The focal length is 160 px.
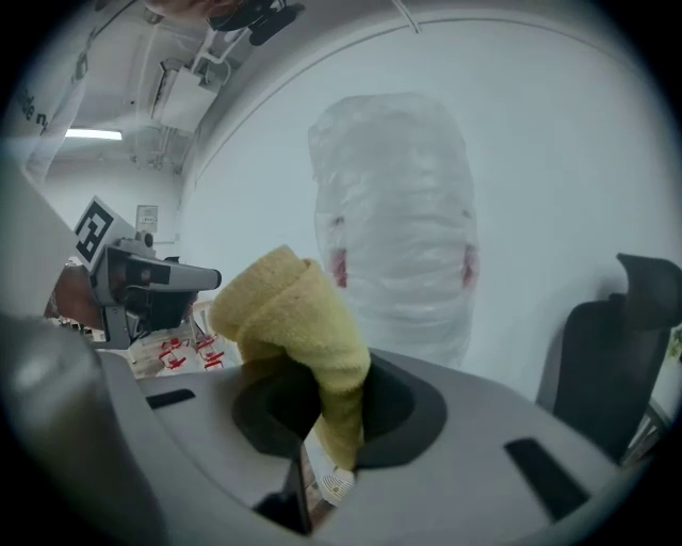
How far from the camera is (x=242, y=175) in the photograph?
786 millimetres

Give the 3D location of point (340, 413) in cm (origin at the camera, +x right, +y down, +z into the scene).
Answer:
(-0.2, 8.6, 7.8)

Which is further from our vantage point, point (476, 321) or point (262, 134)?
point (262, 134)

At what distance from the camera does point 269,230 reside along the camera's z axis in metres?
0.673

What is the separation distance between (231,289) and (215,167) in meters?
1.691

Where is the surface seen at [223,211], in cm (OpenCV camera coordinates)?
(-86.4, -41.5, 96.2)

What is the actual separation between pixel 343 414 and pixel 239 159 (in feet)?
4.161

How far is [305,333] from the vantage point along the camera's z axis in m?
0.069

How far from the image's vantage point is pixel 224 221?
3.140ft

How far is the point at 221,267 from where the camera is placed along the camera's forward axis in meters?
1.053

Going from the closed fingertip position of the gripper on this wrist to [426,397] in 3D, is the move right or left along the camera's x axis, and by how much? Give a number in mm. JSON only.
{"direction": "right", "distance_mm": 39}

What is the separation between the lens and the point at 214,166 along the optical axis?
106.0 centimetres

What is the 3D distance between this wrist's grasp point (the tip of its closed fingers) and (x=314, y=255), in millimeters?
455

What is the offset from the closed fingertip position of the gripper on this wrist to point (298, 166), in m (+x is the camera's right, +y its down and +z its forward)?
(-0.167, -0.449, 0.444)

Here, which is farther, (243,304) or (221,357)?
(221,357)

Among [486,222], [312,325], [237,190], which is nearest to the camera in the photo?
[312,325]

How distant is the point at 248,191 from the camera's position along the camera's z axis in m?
0.752

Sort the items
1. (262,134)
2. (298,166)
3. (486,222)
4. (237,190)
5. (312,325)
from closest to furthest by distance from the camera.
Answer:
(312,325) → (486,222) → (298,166) → (262,134) → (237,190)

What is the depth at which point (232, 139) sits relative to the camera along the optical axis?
86.4 cm

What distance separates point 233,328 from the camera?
0.073 meters

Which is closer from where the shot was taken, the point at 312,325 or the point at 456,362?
the point at 312,325

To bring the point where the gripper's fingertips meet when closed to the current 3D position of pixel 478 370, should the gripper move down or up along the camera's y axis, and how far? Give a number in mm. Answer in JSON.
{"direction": "down", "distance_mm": 205}

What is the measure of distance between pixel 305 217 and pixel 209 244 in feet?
4.062

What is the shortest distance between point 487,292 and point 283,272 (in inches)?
16.62

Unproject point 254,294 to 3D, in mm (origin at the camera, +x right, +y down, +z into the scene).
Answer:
(-43, 12, 71)
